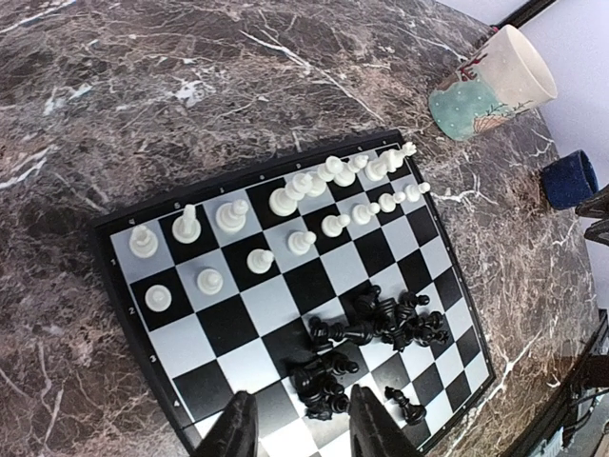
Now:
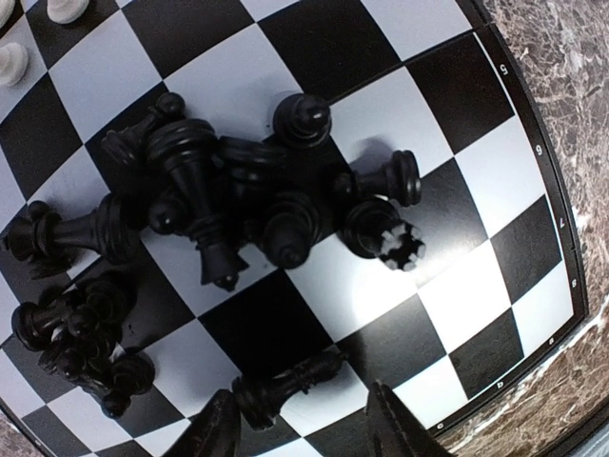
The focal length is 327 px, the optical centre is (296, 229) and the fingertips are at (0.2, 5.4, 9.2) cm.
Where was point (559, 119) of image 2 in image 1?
[476, 294]
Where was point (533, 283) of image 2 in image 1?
[471, 359]
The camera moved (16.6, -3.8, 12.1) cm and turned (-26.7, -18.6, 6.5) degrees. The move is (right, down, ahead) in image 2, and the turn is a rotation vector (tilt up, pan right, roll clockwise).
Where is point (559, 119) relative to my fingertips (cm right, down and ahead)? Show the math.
In image 1: (476, 294)
Lens distortion: too large to triangulate
Depth by eye ≈ 10.8 cm
Right of the camera ≈ 11.8 cm
Down from the camera ≈ -5.0 cm
From the fingertips = (right, down, depth) - fingertips = (11.8, -5.0, 10.8) - (0.2, 5.4, 9.2) = (11.6, -10.4, 1.6) cm
Would closing now pinch that exact spot? no
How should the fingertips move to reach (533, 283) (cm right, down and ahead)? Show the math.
In image 1: (471, 359)
Lens distortion: too large to triangulate
Depth by eye ≈ 10.4 cm
Right of the camera ≈ 9.3 cm
Down from the camera ≈ 2.1 cm
From the fingertips = (right, down, depth) - fingertips = (9.3, 2.1, 10.4) - (0.2, 5.4, 9.2) = (9.1, -3.3, 1.2) cm
Would closing now pinch that exact spot? no
